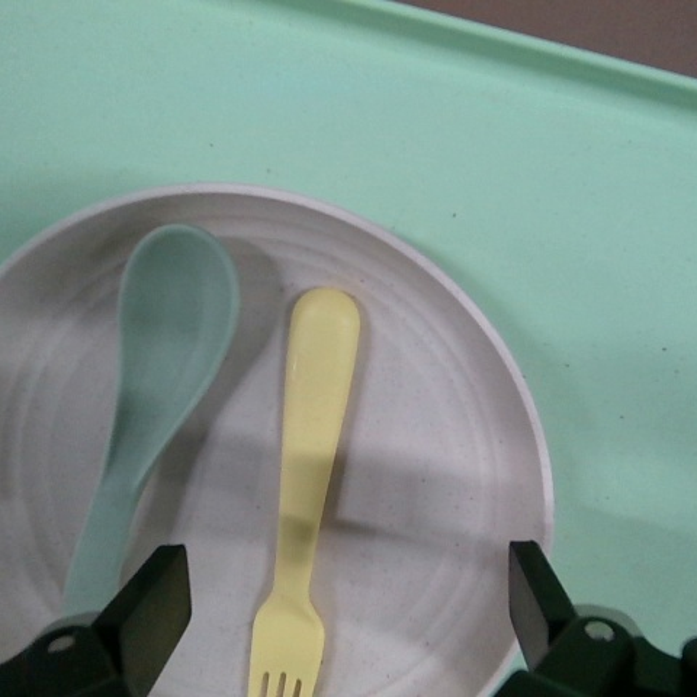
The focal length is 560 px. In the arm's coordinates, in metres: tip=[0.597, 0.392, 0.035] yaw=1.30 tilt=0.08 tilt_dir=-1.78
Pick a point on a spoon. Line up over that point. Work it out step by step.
Spoon: at (177, 296)
Going straight down, the gripper lands at: (361, 515)
Offset right in the picture ≈ -0.053 m
Offset up in the picture ≈ 0.076 m
Picture right, in the arm's axes = (cos(yaw), sin(yaw)) = (cos(1.30), sin(1.30)) = (0.267, 0.964)
Picture up, in the arm's axes = (-sin(yaw), cos(yaw)) = (-0.964, 0.267)
Move = offset right × picture right + offset up × picture up = -0.053 × (0.267, 0.964) + 0.076 × (-0.964, 0.267) = (-0.087, -0.031) m
New position = tip + move = (0.597, 0.392) + (-0.087, -0.031) = (0.510, 0.361) m
Length of the move = √((-0.087)² + (-0.031)²) = 0.092 m
Lined up to begin with (within 0.02 m)? 0.092 ≥ 0.02, so no
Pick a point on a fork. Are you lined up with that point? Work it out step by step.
Fork: at (288, 635)
Going straight down, the gripper lands at: (361, 515)
Offset right in the picture ≈ -0.026 m
Offset up in the picture ≈ -0.042 m
Picture right, in the arm's axes = (cos(yaw), sin(yaw)) = (cos(1.30), sin(1.30)) = (0.267, 0.964)
Picture up, in the arm's axes = (-sin(yaw), cos(yaw)) = (-0.964, 0.267)
Move = offset right × picture right + offset up × picture up = -0.026 × (0.267, 0.964) + (-0.042) × (-0.964, 0.267) = (0.034, -0.036) m
New position = tip + move = (0.597, 0.392) + (0.034, -0.036) = (0.631, 0.356) m
Length of the move = √(0.034² + (-0.036)²) = 0.050 m
Lined up (within 0.02 m)? 0.050 ≥ 0.02, so no
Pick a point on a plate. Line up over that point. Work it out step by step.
Plate: at (443, 471)
Going straight down, the gripper lands at: (361, 515)
Offset right in the picture ≈ 0.028 m
Offset up in the picture ≈ 0.016 m
Picture right, in the arm's axes = (cos(yaw), sin(yaw)) = (cos(1.30), sin(1.30)) = (0.267, 0.964)
Picture up, in the arm's axes = (-sin(yaw), cos(yaw)) = (-0.964, 0.267)
Move = offset right × picture right + offset up × picture up = 0.028 × (0.267, 0.964) + 0.016 × (-0.964, 0.267) = (-0.008, 0.031) m
New position = tip + move = (0.597, 0.392) + (-0.008, 0.031) = (0.589, 0.423) m
Length of the move = √((-0.008)² + 0.031²) = 0.032 m
Lined up to begin with (within 0.02 m)? 0.032 ≥ 0.02, so no
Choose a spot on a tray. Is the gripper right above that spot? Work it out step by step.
Tray: at (639, 221)
Going straight down, the gripper lands at: (361, 515)
Offset right in the picture ≈ 0.089 m
Offset up in the picture ≈ 0.096 m
Picture right, in the arm's axes = (cos(yaw), sin(yaw)) = (cos(1.30), sin(1.30)) = (0.267, 0.964)
Picture up, in the arm's axes = (-sin(yaw), cos(yaw)) = (-0.964, 0.267)
Move = offset right × picture right + offset up × picture up = 0.089 × (0.267, 0.964) + 0.096 × (-0.964, 0.267) = (-0.069, 0.111) m
New position = tip + move = (0.597, 0.392) + (-0.069, 0.111) = (0.528, 0.503) m
Length of the move = √((-0.069)² + 0.111²) = 0.131 m
Lined up (within 0.02 m)? 0.131 ≥ 0.02, so no
